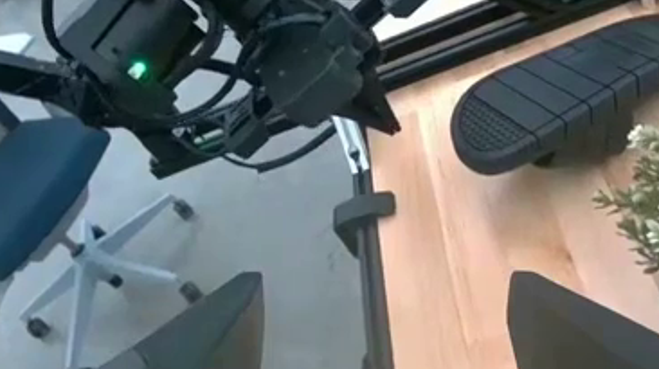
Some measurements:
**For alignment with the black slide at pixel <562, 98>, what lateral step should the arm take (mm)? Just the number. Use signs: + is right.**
163

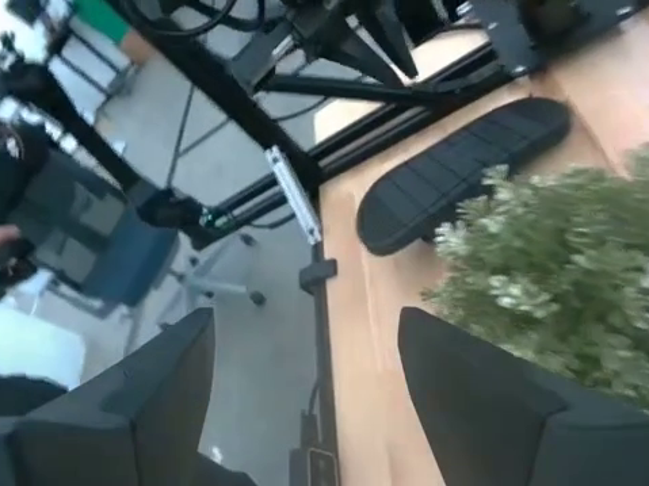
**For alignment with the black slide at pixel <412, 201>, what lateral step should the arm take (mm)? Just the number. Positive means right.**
139

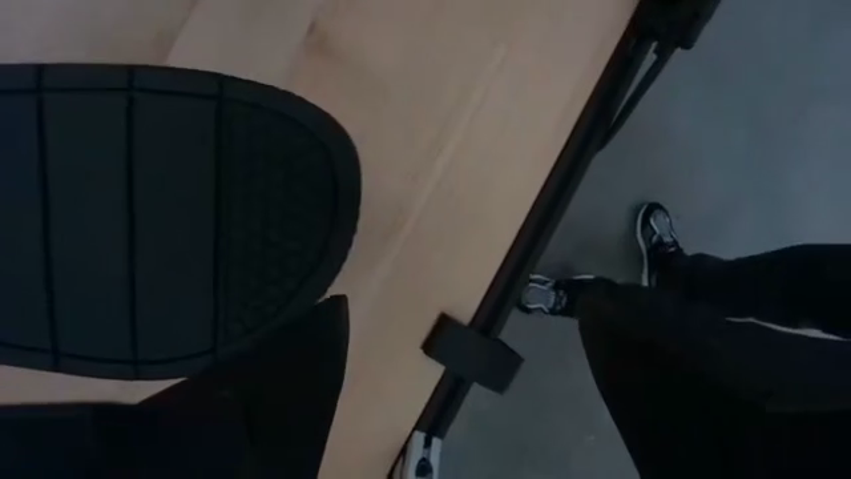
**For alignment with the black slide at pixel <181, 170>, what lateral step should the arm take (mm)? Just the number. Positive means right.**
-86

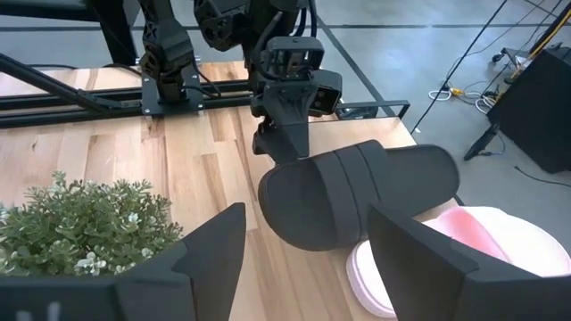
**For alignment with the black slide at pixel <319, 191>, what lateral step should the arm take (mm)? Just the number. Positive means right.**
28

